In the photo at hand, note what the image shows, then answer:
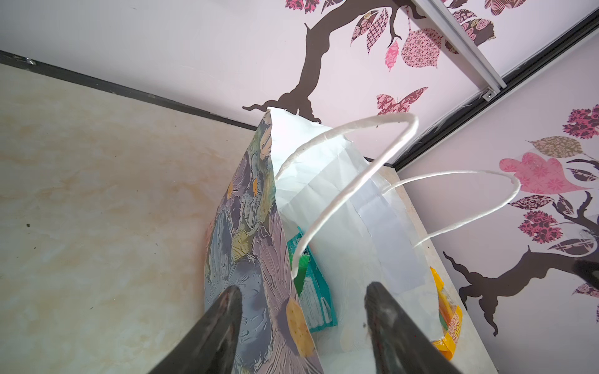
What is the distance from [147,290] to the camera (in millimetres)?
290

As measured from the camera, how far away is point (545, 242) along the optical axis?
598 millimetres

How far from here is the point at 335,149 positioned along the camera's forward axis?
257mm

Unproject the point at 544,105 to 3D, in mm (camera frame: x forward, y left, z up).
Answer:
(629, -714, 207)

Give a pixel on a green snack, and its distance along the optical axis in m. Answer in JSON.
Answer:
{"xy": [316, 291], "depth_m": 0.276}

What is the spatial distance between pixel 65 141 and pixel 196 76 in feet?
0.815

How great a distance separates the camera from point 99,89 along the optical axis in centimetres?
39.6

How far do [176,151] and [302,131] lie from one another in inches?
12.30

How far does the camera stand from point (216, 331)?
0.071 meters

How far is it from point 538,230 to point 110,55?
44.01 inches

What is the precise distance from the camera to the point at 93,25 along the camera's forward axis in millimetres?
359

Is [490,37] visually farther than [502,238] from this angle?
No

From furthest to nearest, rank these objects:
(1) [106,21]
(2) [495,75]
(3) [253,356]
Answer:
(2) [495,75], (1) [106,21], (3) [253,356]

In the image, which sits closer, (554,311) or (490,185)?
(554,311)

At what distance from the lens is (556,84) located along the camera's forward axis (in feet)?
2.015

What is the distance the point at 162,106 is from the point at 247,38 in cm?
23.3

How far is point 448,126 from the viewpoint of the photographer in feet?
2.706

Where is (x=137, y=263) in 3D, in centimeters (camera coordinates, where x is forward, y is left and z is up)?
(29.8, 23.5, -10.9)
